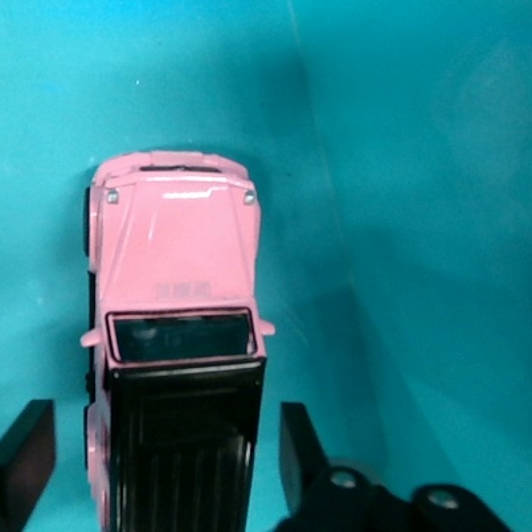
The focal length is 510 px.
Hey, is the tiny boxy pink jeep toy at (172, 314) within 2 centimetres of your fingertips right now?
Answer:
No
